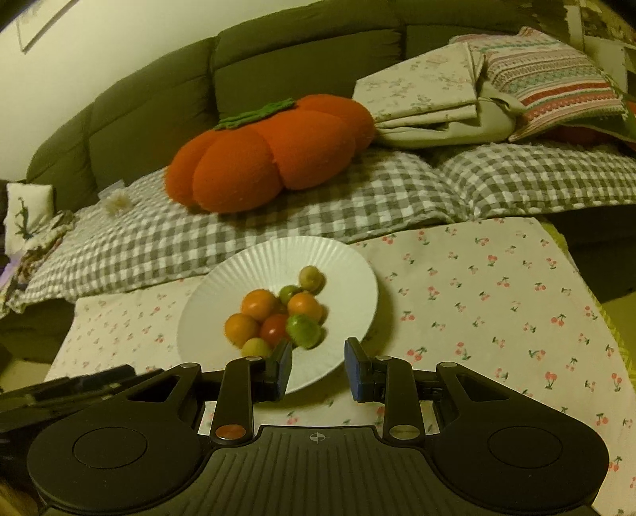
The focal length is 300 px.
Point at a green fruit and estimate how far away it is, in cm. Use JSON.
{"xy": [304, 330], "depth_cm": 25.5}
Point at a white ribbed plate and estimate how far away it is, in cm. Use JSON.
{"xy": [247, 278], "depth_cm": 35.2}
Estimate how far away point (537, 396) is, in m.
0.183
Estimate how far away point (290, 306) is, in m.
0.286
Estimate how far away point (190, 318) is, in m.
0.305
